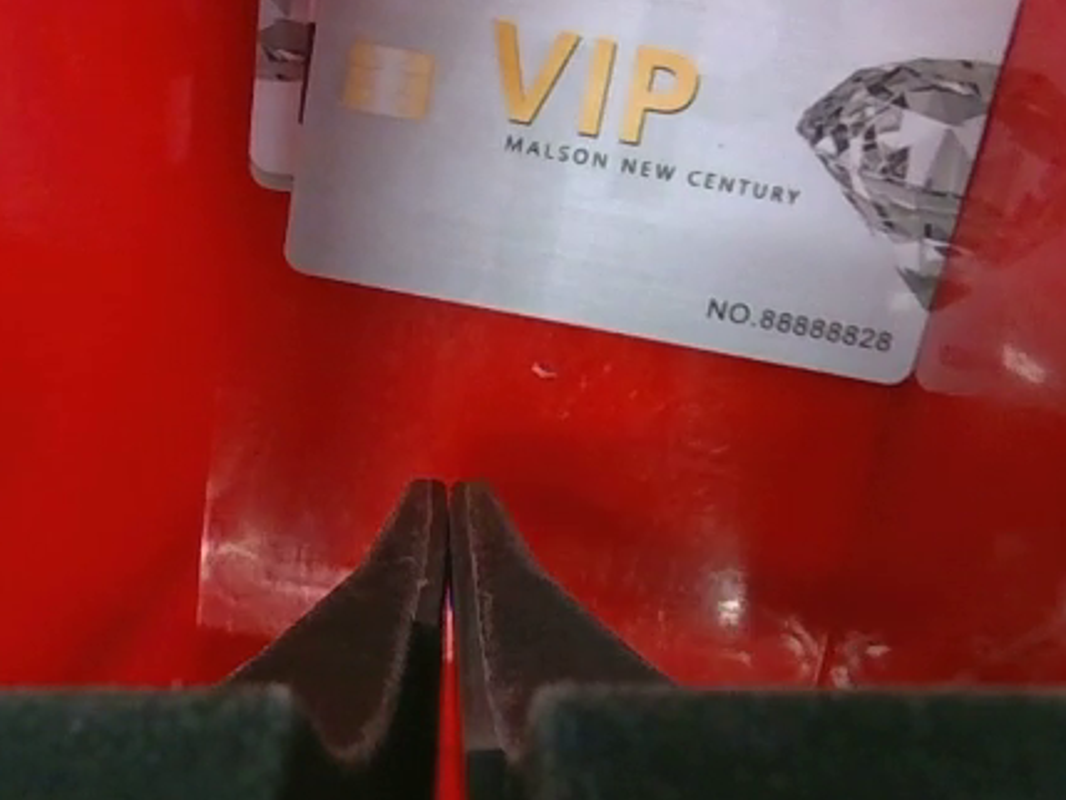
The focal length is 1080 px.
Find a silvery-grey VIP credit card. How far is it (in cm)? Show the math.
Location: (647, 93)
Opposite edges: (314, 55), (966, 178)
Size in pixels = √((966 − 314)² + (178 − 55)²) = 664 px
True size ≈ 8.6 cm
Depth = focal length × true size / size in pixels = 1080 × 8.6 / 664 = 14.0 cm
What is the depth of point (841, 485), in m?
0.158
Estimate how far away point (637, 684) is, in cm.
8.0
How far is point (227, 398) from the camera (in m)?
0.157
